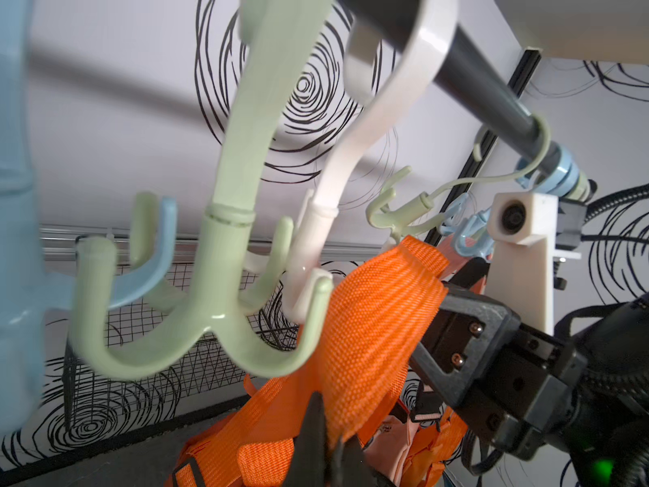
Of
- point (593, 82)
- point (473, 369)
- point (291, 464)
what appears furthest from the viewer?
point (593, 82)

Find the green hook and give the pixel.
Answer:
(211, 294)

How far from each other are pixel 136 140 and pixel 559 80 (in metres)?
0.845

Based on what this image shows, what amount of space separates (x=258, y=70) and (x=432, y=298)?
103mm

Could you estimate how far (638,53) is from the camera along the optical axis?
0.497m

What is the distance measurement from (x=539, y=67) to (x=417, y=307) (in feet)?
2.711

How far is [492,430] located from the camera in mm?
140

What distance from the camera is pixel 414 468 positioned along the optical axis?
1.343ft

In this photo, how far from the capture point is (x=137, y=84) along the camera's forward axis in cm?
31.4

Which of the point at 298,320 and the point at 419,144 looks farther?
the point at 419,144

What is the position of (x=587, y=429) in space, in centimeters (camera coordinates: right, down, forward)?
(17.8, 11.8, 17.9)

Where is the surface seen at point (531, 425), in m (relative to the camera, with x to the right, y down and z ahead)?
(0.107, 0.088, 0.138)

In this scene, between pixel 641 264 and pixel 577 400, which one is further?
pixel 641 264

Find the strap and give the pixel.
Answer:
(371, 320)

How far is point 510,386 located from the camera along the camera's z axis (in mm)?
149

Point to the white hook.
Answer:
(311, 244)

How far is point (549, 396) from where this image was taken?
0.452 feet

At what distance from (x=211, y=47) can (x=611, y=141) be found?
2.447 ft

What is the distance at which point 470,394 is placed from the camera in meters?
0.158

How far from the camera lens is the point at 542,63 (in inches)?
25.22
